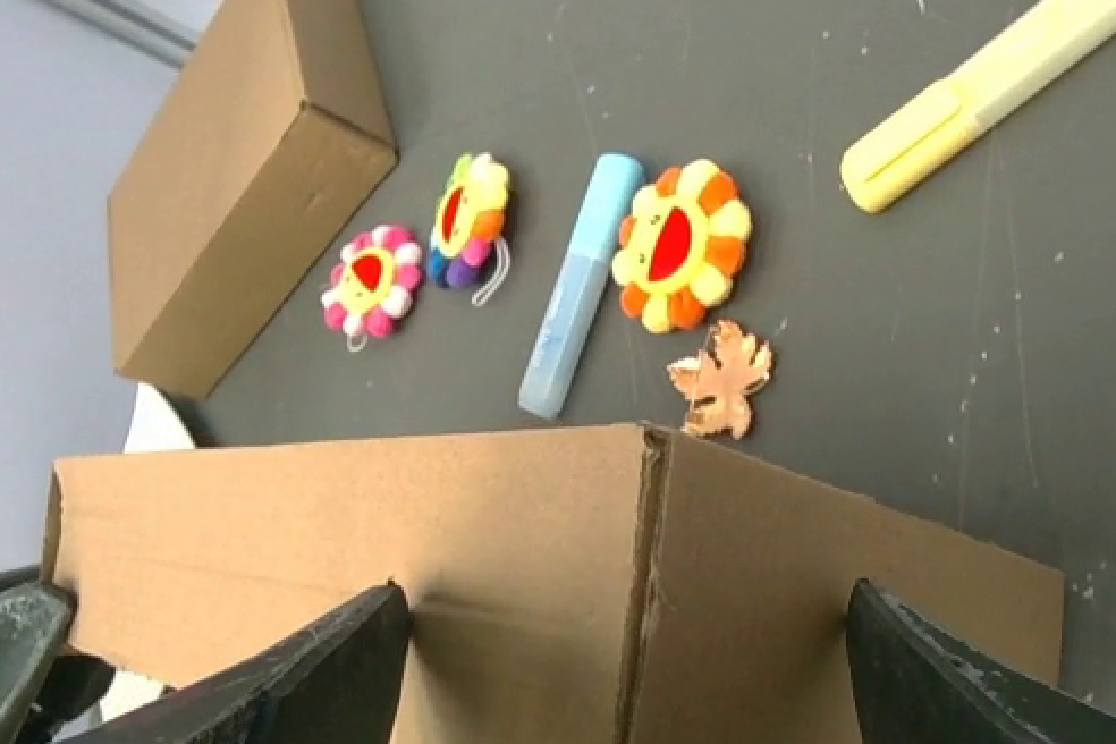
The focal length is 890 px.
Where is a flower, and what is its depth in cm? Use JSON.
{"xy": [688, 225], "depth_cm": 34.2}
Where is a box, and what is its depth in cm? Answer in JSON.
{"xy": [266, 146], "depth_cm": 50.7}
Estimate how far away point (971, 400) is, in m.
0.279
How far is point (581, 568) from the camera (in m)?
0.123
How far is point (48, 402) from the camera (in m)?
0.730
